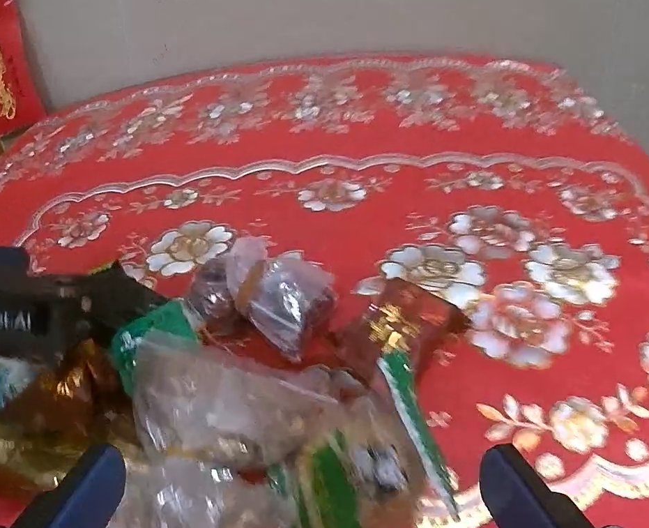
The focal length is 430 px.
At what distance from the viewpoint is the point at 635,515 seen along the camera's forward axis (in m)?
0.130

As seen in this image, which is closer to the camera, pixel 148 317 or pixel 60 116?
pixel 148 317

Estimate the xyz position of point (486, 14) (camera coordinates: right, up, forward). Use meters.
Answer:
(0.234, 0.368, 0.515)

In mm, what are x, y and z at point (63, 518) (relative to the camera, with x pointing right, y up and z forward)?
(-53, -50, 63)

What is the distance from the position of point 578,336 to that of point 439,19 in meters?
0.509

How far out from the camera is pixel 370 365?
0.180 m

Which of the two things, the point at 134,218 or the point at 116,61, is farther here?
the point at 116,61

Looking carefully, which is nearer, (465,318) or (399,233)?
(465,318)

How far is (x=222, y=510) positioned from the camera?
0.117 m

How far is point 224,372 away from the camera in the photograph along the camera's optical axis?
0.525 feet

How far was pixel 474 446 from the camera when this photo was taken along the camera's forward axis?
168mm

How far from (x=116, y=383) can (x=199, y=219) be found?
0.149 meters

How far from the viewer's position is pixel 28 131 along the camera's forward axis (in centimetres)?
55.6

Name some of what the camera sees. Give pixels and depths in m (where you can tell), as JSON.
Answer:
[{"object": "green cake packet", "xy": [352, 491], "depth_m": 0.128}, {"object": "clear bag", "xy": [178, 526]}]

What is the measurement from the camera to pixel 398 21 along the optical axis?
1.761ft

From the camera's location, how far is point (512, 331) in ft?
0.693

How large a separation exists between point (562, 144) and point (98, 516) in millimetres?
434

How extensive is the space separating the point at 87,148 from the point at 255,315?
1.252 feet
